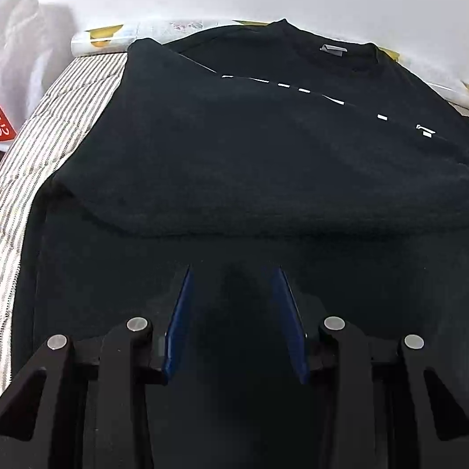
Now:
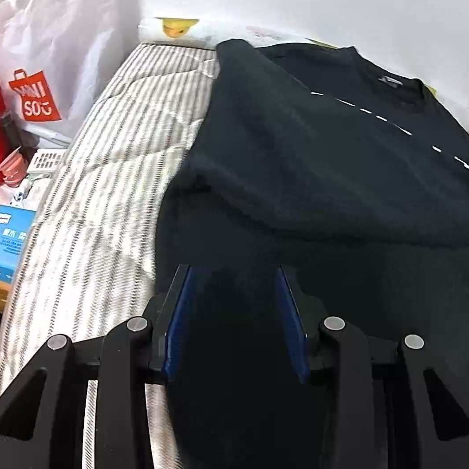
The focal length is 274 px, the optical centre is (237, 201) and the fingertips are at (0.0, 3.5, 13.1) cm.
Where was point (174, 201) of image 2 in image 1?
[42, 209]
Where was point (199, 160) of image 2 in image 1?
[65, 168]
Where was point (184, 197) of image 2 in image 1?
[53, 202]
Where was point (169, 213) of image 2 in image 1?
[38, 219]
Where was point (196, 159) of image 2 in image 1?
[64, 165]
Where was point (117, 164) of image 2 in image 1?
[35, 177]
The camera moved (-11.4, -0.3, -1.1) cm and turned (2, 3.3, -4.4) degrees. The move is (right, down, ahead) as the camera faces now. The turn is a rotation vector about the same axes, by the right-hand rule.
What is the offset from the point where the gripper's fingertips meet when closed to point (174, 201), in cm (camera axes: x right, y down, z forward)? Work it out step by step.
Same point in image 1: (42, 209)
Lens distortion: too large to triangulate
Depth ~ 17.0 cm
Right of the camera = (x - centre x) * depth / focal length = (174 - 237) * 17.0 / 274 = -3.9 cm
Down from the camera = (y - centre y) * depth / focal length = (201 - 201) * 17.0 / 274 = 0.0 cm
From the fingertips = (right, down, depth) - fingertips = (-3.9, 0.0, 17.0) - (0.0, 3.5, 13.1) = (-3.9, -3.5, 3.9) cm
Between the fingers? no
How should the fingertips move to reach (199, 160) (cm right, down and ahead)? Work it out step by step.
Same point in image 1: (65, 168)
Lens distortion: too large to triangulate
Depth ~ 18.4 cm
Right of the camera = (x - centre x) * depth / focal length = (199 - 237) * 18.4 / 274 = -2.6 cm
Down from the camera = (y - centre y) * depth / focal length = (160 - 201) * 18.4 / 274 = -2.8 cm
From the fingertips = (right, down, depth) - fingertips = (-2.6, -2.8, 18.4) - (0.0, 3.5, 13.1) = (-2.6, -6.3, 5.3) cm
Between the fingers? no
